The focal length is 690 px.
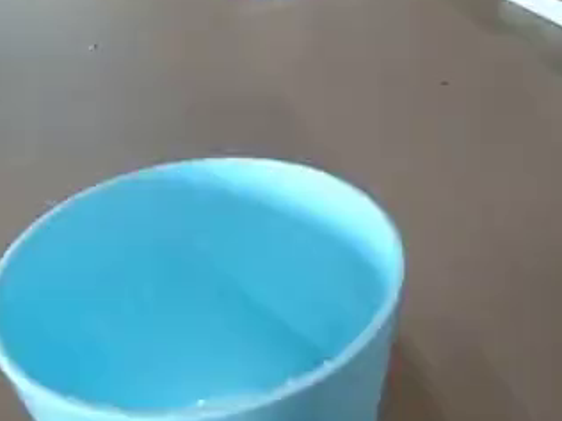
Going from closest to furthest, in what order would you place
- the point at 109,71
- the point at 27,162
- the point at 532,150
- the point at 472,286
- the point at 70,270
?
1. the point at 70,270
2. the point at 472,286
3. the point at 532,150
4. the point at 27,162
5. the point at 109,71

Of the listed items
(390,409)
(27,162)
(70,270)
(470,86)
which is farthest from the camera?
(470,86)

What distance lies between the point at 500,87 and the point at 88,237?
29.4cm

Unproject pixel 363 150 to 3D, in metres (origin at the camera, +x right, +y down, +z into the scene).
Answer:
(0.039, -0.029, 0.335)

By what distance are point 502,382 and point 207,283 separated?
0.099 metres

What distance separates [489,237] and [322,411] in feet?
0.578

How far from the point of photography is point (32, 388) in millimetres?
105

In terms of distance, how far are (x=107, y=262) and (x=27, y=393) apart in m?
0.050

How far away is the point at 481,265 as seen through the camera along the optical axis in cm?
25.3

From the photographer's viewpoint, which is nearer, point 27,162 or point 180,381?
point 180,381

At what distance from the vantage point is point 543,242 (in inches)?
10.32

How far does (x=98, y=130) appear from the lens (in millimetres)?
377

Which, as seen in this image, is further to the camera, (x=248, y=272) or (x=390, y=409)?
(x=390, y=409)

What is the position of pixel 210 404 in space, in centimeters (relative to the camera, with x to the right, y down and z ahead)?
(-1.9, 5.2, 18.2)

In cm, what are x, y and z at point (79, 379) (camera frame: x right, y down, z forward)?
(-4.5, 3.8, 15.0)

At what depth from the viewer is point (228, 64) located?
0.445 metres

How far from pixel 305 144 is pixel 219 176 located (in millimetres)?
193

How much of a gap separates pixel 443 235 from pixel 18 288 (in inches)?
7.12

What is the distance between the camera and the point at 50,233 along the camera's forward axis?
14.1 centimetres

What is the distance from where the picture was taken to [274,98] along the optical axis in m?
0.394

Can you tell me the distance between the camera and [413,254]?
0.262 m

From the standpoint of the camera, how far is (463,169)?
12.32 inches
